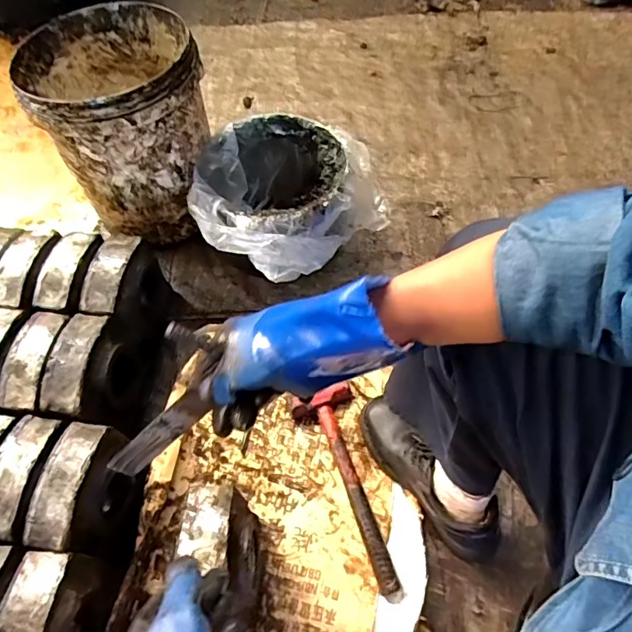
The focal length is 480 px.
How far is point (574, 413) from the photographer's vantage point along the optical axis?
0.398 meters

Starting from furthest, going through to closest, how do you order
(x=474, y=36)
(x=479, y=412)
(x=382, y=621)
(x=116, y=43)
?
(x=474, y=36), (x=116, y=43), (x=382, y=621), (x=479, y=412)

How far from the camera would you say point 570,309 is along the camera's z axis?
33.5cm

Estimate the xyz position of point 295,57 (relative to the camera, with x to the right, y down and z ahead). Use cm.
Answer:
(-5.5, -67.2, 123.4)

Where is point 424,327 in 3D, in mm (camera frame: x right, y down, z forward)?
(85, 9, 378)

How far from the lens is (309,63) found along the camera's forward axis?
4.028 ft

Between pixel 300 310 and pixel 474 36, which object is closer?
pixel 300 310

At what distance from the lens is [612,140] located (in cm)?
102.6

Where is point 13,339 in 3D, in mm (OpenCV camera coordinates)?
(-450, 35, 702)

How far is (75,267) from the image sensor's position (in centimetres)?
75.2

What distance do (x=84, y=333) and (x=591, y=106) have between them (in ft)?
3.676

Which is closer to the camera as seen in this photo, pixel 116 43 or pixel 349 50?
pixel 116 43

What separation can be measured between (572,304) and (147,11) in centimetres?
87.5

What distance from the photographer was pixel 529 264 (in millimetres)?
339

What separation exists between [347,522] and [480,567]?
0.197m

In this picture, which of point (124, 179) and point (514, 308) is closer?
point (514, 308)

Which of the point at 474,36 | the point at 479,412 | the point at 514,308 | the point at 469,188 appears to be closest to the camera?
the point at 514,308

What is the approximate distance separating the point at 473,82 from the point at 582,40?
0.253 metres

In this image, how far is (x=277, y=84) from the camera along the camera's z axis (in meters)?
1.205

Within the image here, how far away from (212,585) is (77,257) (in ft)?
1.809

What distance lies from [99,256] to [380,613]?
674 millimetres

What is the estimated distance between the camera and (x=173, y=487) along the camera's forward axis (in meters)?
0.746

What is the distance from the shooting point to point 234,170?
2.996 ft
